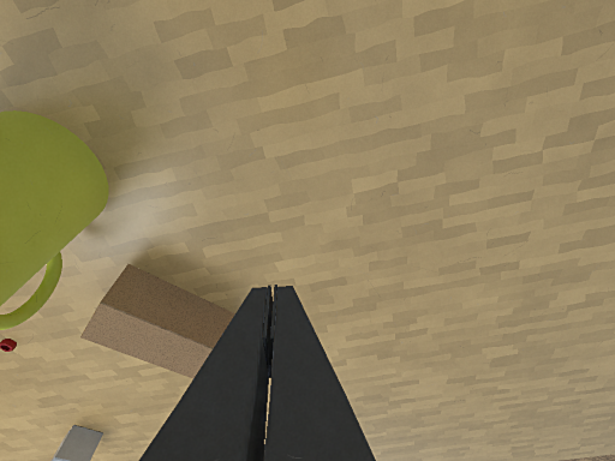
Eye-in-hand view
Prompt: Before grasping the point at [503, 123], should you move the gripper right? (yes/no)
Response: Yes.

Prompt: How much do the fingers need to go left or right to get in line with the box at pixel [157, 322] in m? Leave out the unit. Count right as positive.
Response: -0.110

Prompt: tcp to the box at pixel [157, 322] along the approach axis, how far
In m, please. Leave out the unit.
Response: 0.110

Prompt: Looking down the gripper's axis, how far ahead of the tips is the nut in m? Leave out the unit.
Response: 0.151

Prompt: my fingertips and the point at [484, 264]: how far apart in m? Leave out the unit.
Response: 0.260

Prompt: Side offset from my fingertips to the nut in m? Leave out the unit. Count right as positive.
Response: -0.302

